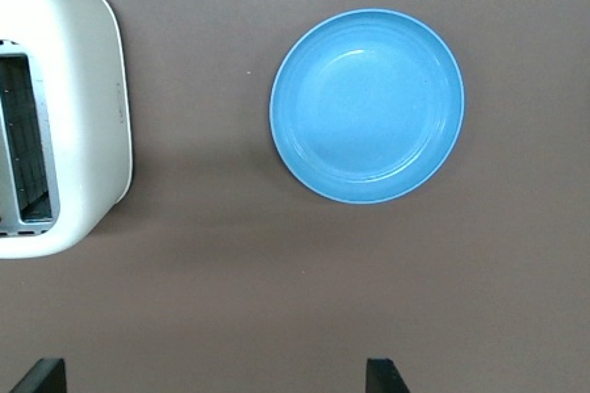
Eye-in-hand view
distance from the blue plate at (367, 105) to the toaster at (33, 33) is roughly 12.9 in
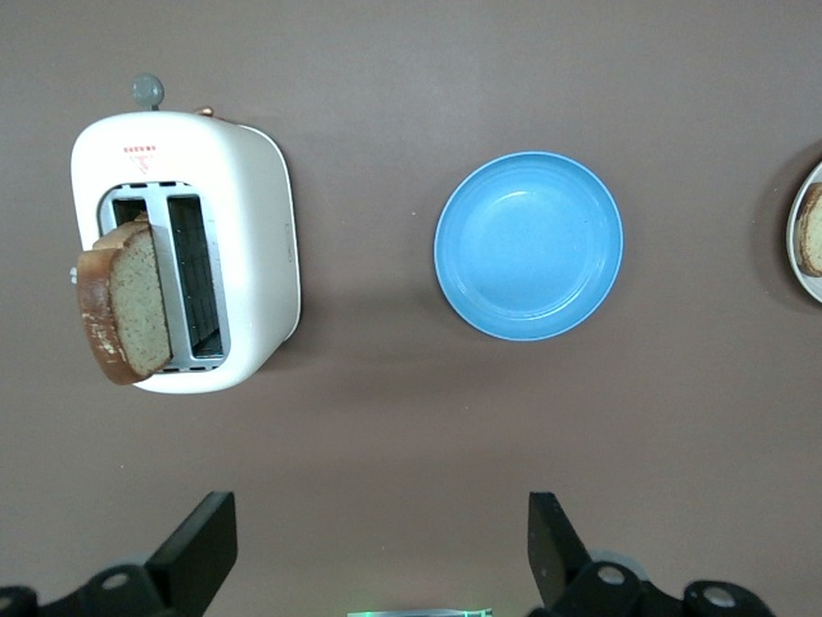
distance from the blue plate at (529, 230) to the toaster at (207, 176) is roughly 12.7 in
